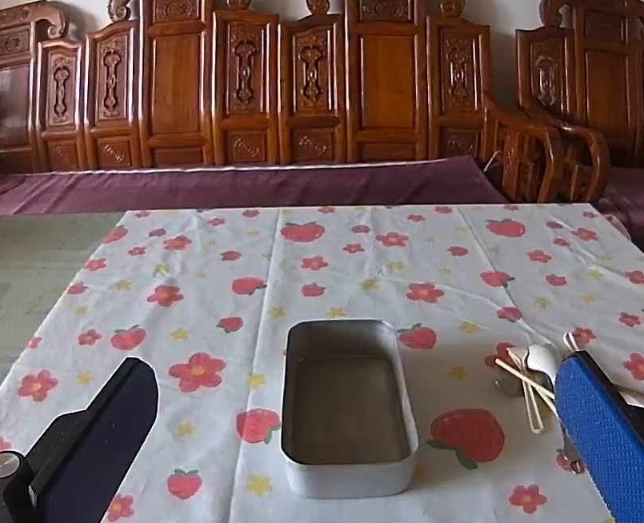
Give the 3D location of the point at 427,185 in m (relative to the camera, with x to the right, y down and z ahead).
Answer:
(0.297, -0.212, 1.353)

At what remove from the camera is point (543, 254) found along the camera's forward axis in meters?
0.80

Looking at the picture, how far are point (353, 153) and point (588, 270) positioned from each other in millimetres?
976

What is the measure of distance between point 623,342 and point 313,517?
0.47m

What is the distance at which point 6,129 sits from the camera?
1584 millimetres

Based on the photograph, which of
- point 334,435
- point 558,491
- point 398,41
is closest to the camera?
point 558,491

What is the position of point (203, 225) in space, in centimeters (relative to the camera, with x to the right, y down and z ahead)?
(-22.8, -6.6, 92.5)

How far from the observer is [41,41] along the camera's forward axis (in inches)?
58.40

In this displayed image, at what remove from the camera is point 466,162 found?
1506 millimetres

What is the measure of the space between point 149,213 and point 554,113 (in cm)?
133.0

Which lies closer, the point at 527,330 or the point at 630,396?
the point at 630,396

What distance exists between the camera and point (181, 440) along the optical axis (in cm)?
48.0

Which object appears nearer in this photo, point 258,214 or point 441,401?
point 441,401

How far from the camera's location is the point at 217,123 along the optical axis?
1558 mm

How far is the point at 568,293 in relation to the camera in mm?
689

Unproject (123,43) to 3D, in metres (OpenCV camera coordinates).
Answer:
(-0.704, -0.739, 1.492)

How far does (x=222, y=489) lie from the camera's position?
428mm

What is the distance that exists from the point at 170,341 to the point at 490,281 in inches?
18.87

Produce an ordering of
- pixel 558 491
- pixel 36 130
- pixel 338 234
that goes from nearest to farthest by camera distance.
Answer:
pixel 558 491, pixel 338 234, pixel 36 130

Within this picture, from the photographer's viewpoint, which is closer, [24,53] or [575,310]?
[575,310]

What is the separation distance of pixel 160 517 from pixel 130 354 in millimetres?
255

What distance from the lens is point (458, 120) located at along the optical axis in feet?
5.03

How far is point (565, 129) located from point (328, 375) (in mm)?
970
